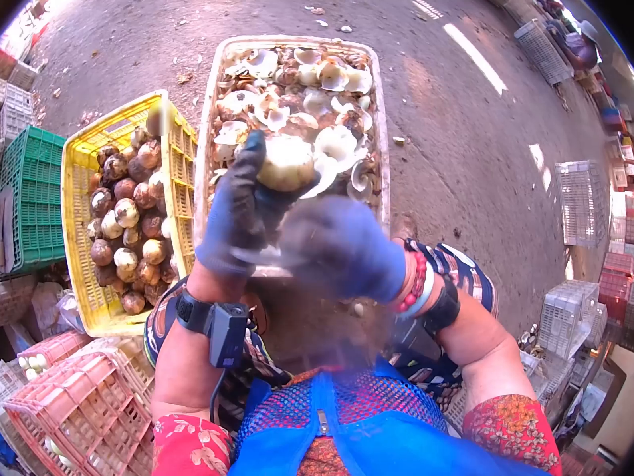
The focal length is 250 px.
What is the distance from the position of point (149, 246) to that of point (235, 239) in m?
0.413

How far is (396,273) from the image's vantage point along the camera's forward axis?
0.756 feet

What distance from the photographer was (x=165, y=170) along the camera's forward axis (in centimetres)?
40.1

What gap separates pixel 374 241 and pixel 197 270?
175mm

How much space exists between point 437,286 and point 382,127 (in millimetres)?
334

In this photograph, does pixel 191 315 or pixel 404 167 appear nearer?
pixel 191 315

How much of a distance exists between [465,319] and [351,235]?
17.6cm

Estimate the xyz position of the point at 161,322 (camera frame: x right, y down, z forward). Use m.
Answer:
(-0.201, 0.106, 0.258)

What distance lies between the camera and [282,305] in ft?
2.250

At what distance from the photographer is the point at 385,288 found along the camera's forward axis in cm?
23.1

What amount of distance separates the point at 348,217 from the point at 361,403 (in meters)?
0.195

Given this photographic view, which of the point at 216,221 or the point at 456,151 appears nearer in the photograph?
the point at 216,221

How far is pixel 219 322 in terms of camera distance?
200 mm

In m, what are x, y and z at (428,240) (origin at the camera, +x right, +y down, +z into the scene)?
(0.381, 0.002, 0.784)

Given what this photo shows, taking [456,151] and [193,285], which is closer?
[193,285]

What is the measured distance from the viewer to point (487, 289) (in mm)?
296

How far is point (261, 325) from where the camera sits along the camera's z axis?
0.582m

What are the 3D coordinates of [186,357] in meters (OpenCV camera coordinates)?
(-0.139, 0.126, 0.212)

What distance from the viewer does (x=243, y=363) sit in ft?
1.046

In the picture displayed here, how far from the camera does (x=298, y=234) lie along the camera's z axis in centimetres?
19.0

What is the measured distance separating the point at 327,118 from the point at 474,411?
52.2 centimetres
